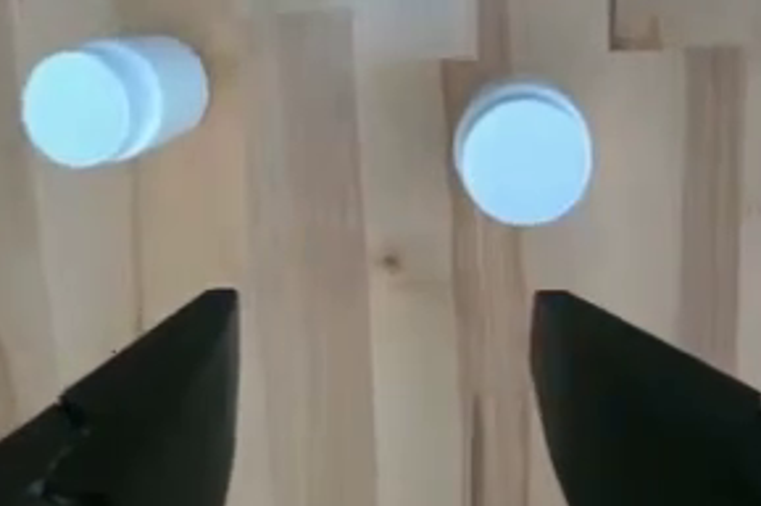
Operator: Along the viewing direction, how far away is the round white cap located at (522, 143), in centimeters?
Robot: 23.4 centimeters
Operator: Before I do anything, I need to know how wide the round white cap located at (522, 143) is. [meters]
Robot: 0.036 meters
